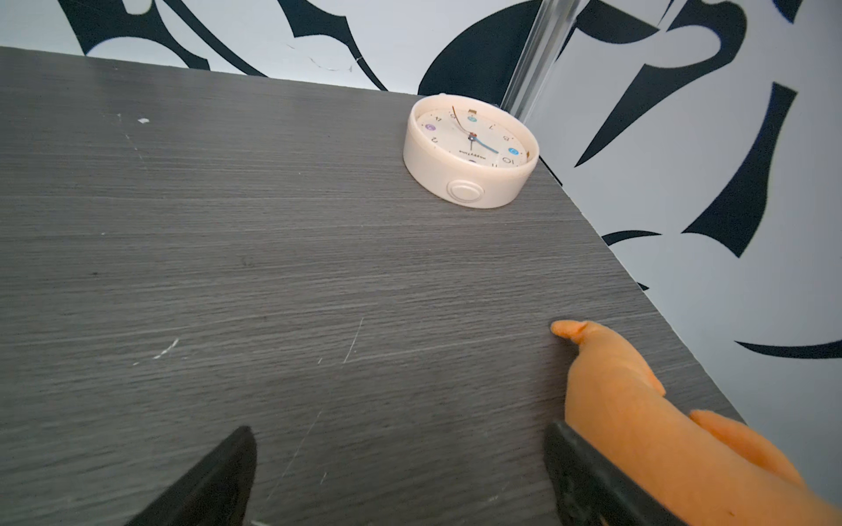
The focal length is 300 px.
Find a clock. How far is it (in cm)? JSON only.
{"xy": [469, 148], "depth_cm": 25.9}
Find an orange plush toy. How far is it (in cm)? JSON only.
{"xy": [711, 470], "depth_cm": 9.9}
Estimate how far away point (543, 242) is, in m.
0.255
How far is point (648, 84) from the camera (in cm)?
28.3
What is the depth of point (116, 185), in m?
0.200
